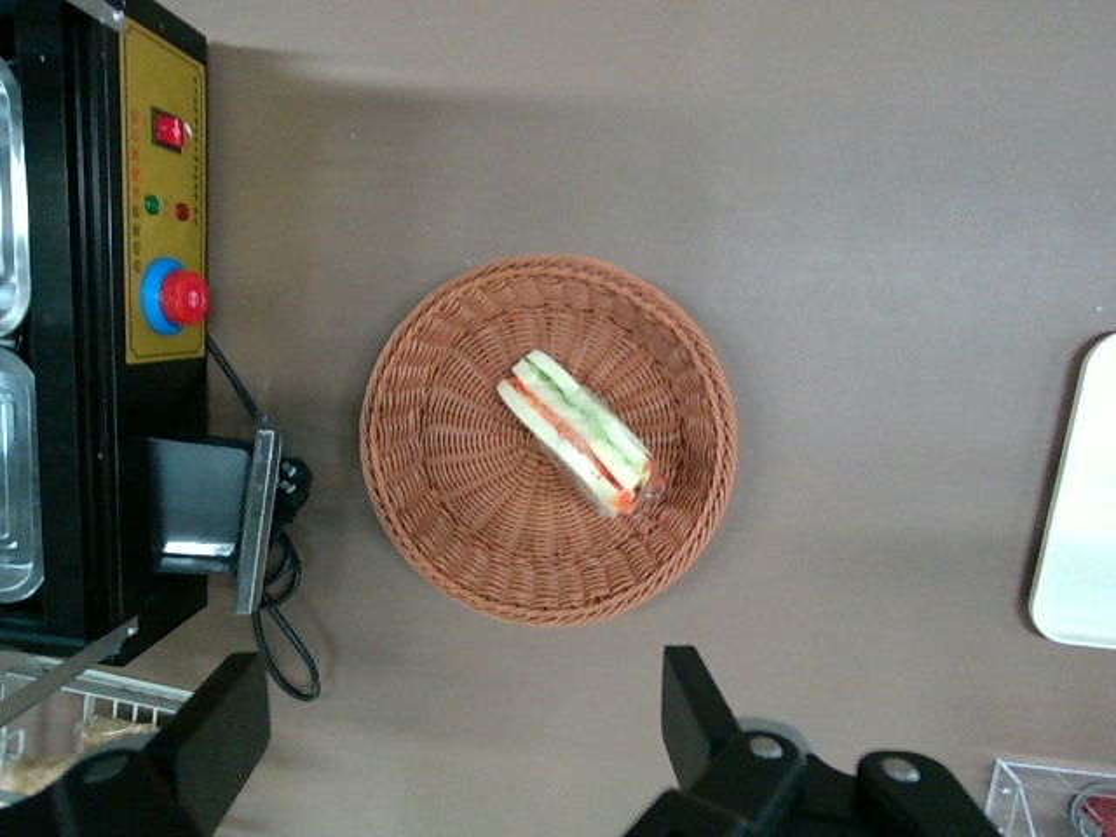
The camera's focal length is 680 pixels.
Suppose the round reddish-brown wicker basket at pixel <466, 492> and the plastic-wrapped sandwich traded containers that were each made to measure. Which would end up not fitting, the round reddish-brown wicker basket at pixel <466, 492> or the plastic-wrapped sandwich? The round reddish-brown wicker basket
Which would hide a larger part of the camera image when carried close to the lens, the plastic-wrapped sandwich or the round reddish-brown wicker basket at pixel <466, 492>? The round reddish-brown wicker basket
